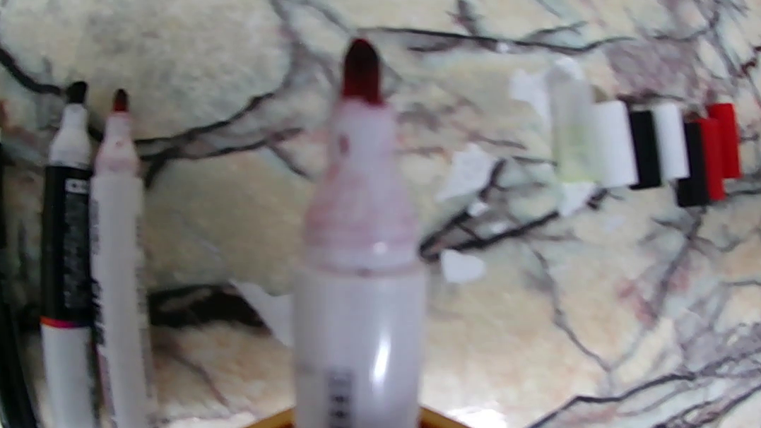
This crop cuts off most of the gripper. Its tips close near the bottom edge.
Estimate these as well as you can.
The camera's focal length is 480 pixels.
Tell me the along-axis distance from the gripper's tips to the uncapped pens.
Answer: 1.3 inches.
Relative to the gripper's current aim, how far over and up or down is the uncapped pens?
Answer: 2.7 inches to the left; 0.9 inches up.
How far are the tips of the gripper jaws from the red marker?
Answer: 2.3 inches.
